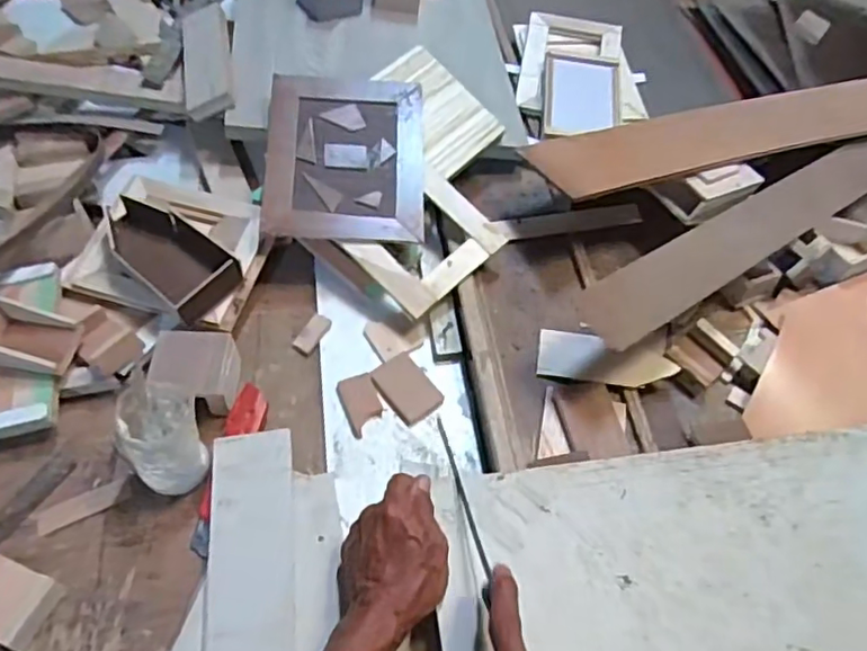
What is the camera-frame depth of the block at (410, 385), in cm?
63.2
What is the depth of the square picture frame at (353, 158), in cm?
70.3
